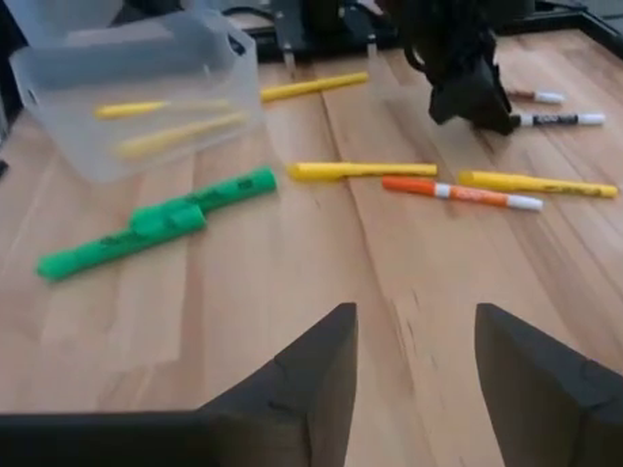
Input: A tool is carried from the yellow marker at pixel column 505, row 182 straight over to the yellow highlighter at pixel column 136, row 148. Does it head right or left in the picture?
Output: Left
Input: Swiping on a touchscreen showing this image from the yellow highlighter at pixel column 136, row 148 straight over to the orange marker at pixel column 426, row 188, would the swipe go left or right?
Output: Right
